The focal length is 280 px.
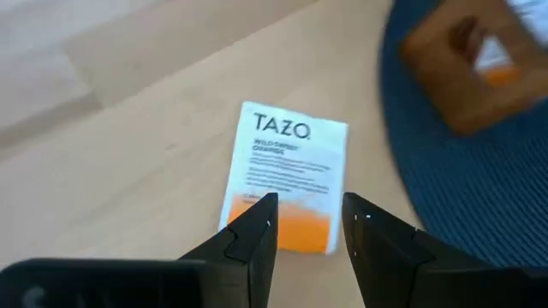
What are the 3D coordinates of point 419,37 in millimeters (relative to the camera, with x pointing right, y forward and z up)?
(94, 180, 79)

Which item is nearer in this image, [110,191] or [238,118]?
[110,191]

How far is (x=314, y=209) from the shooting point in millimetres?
159

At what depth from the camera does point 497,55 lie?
0.148 meters

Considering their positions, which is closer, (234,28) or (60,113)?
(60,113)

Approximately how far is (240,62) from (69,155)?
10.7 centimetres

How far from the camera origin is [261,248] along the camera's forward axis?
0.075 m

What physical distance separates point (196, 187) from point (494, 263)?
0.188 meters

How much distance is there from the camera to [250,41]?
180 millimetres

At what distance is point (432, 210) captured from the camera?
17.4cm

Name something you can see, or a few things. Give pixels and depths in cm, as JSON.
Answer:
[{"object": "white-and-orange Tazo tea bag", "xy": [287, 190], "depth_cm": 15.9}]

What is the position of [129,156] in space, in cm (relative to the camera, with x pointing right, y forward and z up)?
(-7.8, 14.7, 0.0)

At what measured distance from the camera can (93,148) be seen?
144 mm

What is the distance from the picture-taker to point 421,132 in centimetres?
18.8

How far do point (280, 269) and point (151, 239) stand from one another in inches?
2.66

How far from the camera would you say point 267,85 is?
0.572ft

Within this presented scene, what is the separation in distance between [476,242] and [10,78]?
0.934 feet
